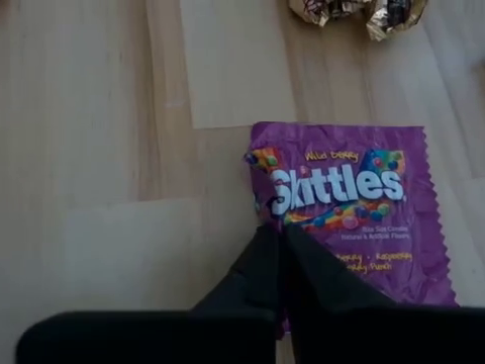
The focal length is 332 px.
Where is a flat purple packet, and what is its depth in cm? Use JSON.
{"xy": [348, 202], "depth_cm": 11.4}
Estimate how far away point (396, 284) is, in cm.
11.0
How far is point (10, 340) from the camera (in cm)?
9.6
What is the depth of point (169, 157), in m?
0.12
